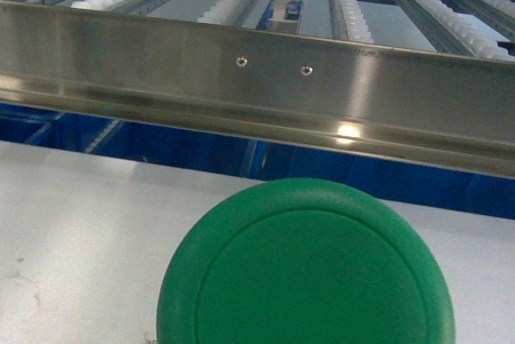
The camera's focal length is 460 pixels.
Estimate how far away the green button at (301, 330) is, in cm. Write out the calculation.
Physical size ≈ 4.2 cm
Endpoints: (157, 330), (455, 330)
Apparent size = 455 − 157 = 298 px
Distance from the camera = focal length × physical size / apparent size = 460 × 4.2 / 298 = 6.5 cm
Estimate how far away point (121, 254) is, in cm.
43.2
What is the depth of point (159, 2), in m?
0.747
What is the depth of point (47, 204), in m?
0.478
